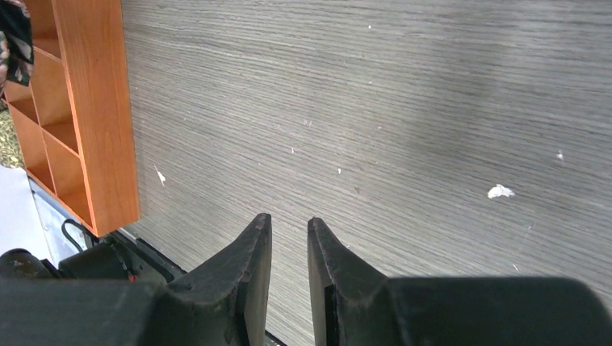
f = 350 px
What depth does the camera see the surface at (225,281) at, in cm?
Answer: 7.7
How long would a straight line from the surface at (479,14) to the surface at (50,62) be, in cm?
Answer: 36.5
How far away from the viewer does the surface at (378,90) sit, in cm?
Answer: 17.7
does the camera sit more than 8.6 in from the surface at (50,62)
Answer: yes
